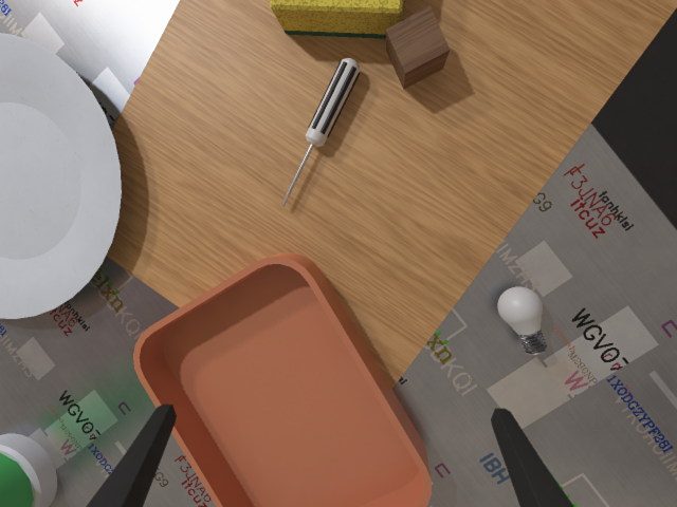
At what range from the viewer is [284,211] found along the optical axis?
1.032 ft

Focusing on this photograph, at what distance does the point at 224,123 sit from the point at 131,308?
19.1 cm

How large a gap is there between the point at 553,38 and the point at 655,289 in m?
0.20

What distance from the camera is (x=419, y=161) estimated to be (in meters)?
0.29

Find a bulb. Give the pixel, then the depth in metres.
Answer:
(524, 317), 0.267 metres

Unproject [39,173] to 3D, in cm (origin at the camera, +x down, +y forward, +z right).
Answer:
(-7.3, 33.9, -27.4)

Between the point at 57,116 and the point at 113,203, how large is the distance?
99 mm

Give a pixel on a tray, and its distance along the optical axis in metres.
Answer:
(281,396), 0.328 metres

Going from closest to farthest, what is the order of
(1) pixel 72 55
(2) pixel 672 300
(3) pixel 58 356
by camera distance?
(2) pixel 672 300
(1) pixel 72 55
(3) pixel 58 356

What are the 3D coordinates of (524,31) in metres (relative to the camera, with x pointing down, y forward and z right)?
(-0.167, 0.276, 0.139)

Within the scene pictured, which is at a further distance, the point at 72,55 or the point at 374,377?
the point at 72,55

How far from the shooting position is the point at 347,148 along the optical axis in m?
0.30

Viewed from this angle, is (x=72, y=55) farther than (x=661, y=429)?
Yes

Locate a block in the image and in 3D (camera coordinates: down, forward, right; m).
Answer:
(417, 48), at (-0.143, 0.256, 0.055)

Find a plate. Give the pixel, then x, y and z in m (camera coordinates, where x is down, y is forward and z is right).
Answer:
[51,181], at (-0.066, 0.338, -0.263)

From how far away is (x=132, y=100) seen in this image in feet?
1.06

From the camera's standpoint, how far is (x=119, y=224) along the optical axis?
33.7 centimetres

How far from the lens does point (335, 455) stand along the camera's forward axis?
32.6 centimetres

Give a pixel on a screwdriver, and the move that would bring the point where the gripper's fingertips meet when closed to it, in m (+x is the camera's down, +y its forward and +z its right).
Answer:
(329, 110), offset (-0.157, 0.178, -0.006)

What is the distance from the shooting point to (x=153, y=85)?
320 mm

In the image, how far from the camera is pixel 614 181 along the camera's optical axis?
0.28 m

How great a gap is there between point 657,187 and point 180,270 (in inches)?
39.35
